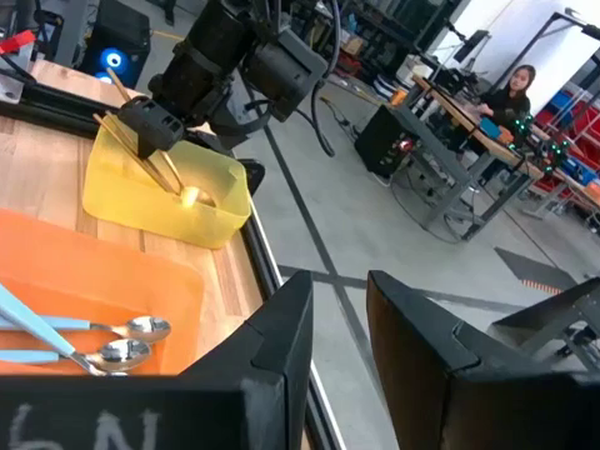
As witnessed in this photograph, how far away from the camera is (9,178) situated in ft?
1.435

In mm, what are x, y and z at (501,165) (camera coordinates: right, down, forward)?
(1615, -475, 3192)

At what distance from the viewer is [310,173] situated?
9.807 ft

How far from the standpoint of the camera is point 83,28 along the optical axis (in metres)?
1.504

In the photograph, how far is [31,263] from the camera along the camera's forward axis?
35.1 cm

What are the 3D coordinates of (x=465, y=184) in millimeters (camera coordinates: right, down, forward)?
(1301, -319, 3148)

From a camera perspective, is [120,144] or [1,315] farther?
[120,144]

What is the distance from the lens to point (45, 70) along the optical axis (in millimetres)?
616

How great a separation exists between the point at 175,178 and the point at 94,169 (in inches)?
5.17

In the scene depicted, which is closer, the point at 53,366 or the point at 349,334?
the point at 53,366

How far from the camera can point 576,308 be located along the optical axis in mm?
2311

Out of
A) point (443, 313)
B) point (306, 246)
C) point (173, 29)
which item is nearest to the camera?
point (443, 313)

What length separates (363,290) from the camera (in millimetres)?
2211

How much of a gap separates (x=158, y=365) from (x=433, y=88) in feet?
11.844

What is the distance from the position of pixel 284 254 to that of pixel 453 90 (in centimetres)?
254.3

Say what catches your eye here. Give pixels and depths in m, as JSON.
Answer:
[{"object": "bin", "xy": [163, 199], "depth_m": 0.449}]

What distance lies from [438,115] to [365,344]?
2.765 meters

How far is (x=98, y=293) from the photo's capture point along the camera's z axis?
382mm
